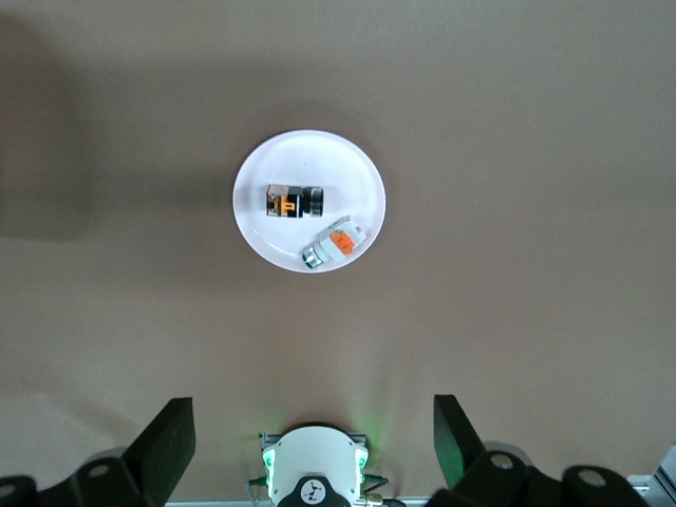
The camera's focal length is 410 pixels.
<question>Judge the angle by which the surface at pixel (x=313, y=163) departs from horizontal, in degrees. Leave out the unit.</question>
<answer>3</answer>
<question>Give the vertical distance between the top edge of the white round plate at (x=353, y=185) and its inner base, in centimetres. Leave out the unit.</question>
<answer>1.3</answer>
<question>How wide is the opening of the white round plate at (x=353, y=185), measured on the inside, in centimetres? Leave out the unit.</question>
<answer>16.7</answer>
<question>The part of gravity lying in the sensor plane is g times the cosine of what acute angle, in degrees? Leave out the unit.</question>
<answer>62</answer>
